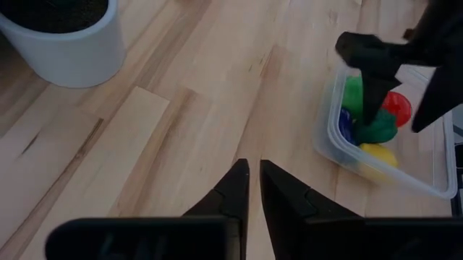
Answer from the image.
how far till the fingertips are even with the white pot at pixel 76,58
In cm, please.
11.7 centimetres
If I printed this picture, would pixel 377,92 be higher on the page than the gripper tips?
yes
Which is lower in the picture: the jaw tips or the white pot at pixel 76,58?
the jaw tips
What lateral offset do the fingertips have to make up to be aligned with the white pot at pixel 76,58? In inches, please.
left: 5.9 inches
